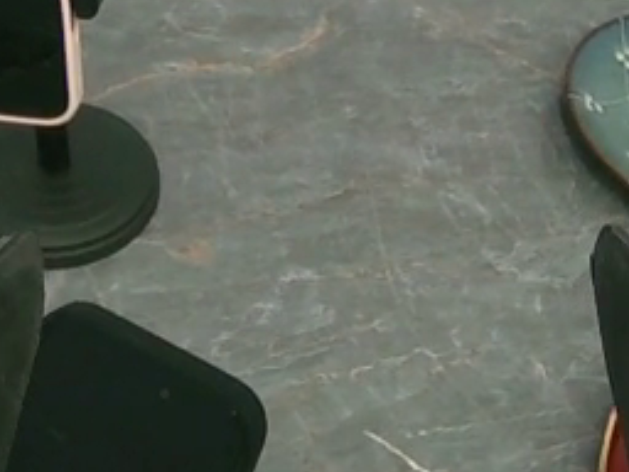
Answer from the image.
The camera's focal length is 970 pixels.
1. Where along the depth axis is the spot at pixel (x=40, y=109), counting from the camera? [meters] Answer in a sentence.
The picture puts the spot at pixel (x=40, y=109) at a depth of 0.410m.
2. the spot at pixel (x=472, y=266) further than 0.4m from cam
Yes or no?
yes
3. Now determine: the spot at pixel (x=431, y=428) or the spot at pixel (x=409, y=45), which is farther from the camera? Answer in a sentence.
Of the spot at pixel (x=431, y=428) and the spot at pixel (x=409, y=45), the more distant from the viewpoint is the spot at pixel (x=409, y=45).
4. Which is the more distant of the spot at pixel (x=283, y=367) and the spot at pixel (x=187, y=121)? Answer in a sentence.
Between the spot at pixel (x=283, y=367) and the spot at pixel (x=187, y=121), the one lying at greater depth is the spot at pixel (x=187, y=121).
